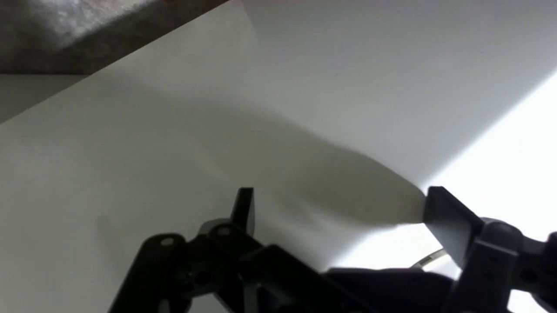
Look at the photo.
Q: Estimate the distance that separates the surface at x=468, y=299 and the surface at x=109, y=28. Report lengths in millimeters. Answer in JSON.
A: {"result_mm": 885}
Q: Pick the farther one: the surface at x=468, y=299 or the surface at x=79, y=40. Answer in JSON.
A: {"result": "surface at x=79, y=40"}
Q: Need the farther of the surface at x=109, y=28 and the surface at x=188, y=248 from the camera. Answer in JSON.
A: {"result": "surface at x=109, y=28"}
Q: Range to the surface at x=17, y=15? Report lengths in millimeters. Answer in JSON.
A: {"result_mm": 660}
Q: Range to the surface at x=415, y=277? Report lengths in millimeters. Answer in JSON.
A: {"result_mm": 93}
